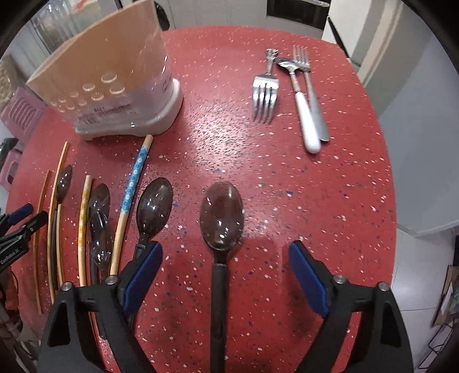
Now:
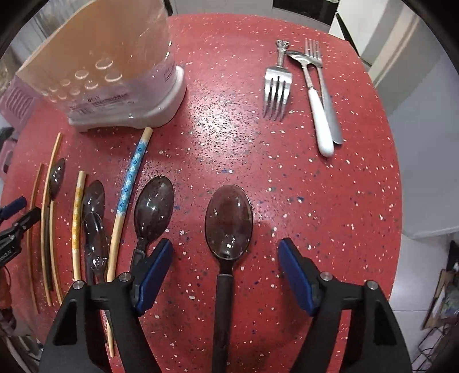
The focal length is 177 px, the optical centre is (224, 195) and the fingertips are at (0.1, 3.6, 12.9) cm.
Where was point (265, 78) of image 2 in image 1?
[253, 86]
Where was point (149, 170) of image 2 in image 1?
[150, 173]
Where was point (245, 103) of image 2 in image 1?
[236, 109]
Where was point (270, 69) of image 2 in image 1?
[258, 77]
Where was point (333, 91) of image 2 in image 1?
[320, 93]
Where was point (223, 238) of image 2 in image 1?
[217, 230]
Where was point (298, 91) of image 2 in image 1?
[286, 96]
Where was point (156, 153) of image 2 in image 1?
[156, 157]
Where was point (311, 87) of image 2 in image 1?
[299, 91]
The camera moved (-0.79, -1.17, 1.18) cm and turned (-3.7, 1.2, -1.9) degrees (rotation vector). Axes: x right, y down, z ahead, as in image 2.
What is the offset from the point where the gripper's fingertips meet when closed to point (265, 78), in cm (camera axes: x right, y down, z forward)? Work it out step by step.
Match in image 1: (253, 86)
Lens distortion: too large to triangulate
Depth by eye ~ 13.8 cm
Right of the camera ~ 3.9 cm
Down from the camera ~ -11.2 cm
Offset = (right, down, depth) - fingertips = (3.9, -11.2, 13.8) - (0.1, 3.6, 12.9) = (3.8, -14.8, 0.9) cm
Would the fingertips close on that exact spot? no
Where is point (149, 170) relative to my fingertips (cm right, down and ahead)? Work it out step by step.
Match in image 1: (150, 173)
Lens distortion: small
Corrected for the turn = (150, 173) rotated by (3.7, -1.2, 1.9) degrees = (146, 158)
Disparity in y = 158 - 170 = -12 px
Pixels from centre = 158 - 195 = -37 px
Depth = (focal length * move down - pixels from centre * move ahead) / disparity = (177 * (-1.17) - (-37) * 1.18) / (-12) = (-207.09 - (-43.66)) / (-12) = -163.43 / (-12) = 13.6 cm
Right of the camera ~ -6.3 cm
Down from the camera ~ -2.1 cm
Offset = (right, down, depth) - fingertips = (-6.3, -2.1, 13.6) - (0.1, 3.6, 12.9) = (-6.4, -5.7, 0.7) cm
Would the fingertips close on that exact spot? no
